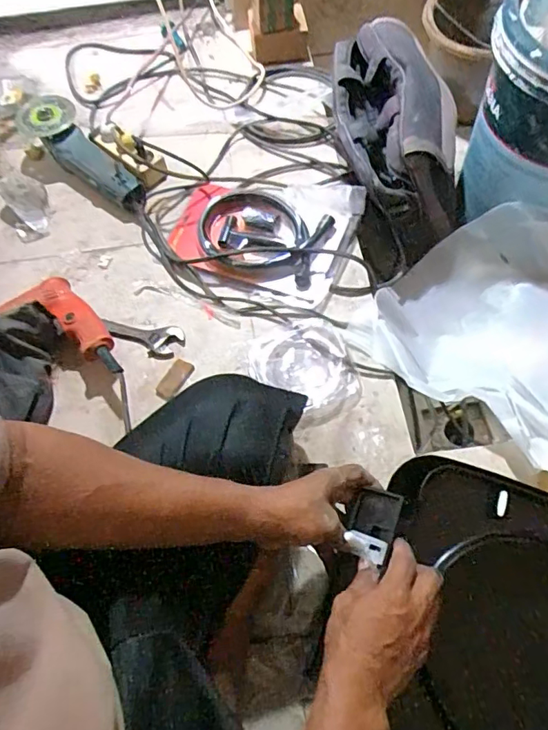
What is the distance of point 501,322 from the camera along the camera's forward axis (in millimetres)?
859

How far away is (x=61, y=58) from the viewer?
1159 millimetres

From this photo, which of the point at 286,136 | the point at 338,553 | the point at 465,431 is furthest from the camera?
the point at 286,136

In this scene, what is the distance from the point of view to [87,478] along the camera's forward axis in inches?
17.28

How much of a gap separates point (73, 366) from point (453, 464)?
1.802 feet

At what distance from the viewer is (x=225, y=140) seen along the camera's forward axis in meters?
1.007

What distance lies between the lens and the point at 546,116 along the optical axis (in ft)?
2.325

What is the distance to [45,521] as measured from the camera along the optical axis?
0.427 m

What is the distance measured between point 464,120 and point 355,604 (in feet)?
3.420

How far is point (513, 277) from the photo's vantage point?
925mm

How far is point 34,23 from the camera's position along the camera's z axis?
1.109 m

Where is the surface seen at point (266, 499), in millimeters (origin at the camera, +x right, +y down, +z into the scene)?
(-8, 131, 497)

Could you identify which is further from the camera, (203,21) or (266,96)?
(203,21)

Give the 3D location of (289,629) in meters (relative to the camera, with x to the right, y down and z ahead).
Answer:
(0.018, 0.314, 0.608)

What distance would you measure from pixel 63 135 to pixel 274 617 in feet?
2.844

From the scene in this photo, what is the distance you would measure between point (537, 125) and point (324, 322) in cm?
41.1

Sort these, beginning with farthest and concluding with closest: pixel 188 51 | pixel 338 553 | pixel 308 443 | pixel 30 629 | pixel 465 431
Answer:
pixel 188 51
pixel 465 431
pixel 308 443
pixel 338 553
pixel 30 629

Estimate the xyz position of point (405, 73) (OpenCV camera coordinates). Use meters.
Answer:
(0.213, -0.473, 0.829)

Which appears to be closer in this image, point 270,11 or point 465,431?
point 465,431

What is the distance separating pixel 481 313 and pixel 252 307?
400 mm

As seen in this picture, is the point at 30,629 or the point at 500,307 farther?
the point at 500,307

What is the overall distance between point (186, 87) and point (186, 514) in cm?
91.7

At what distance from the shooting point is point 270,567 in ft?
2.083
